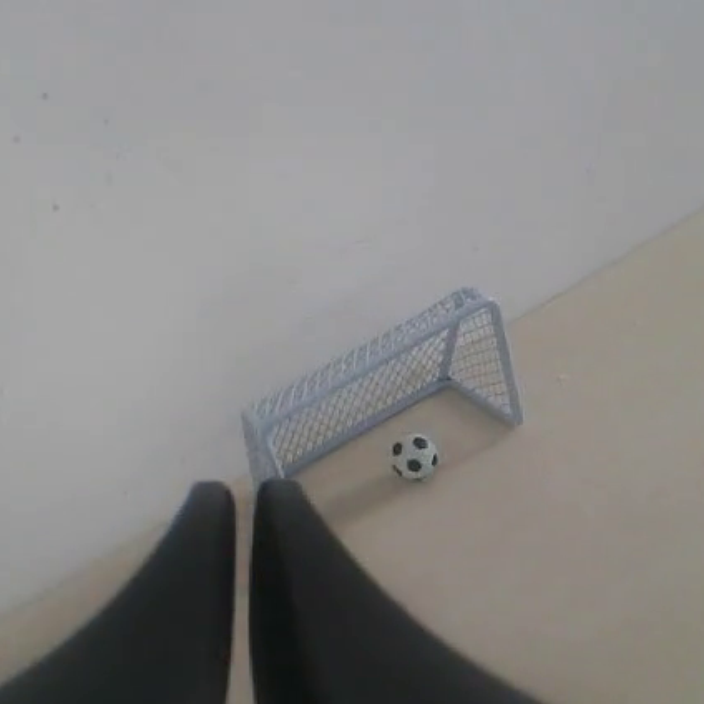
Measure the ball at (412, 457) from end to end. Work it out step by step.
Real span ≈ 3.8 cm
Opposite edges: (391, 457), (439, 457)
Span in the image = 439 − 391 = 48 px
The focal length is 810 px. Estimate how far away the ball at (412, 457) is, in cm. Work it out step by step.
Distance from the camera = focal length × real span / span in the image = 810 × 3.8 / 48 = 64.1 cm
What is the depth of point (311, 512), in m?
0.102
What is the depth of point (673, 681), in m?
0.438
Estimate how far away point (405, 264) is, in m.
0.682
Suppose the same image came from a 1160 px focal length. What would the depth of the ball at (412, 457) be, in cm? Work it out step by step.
Distance from the camera = focal length × real span / span in the image = 1160 × 3.8 / 48 = 91.8 cm
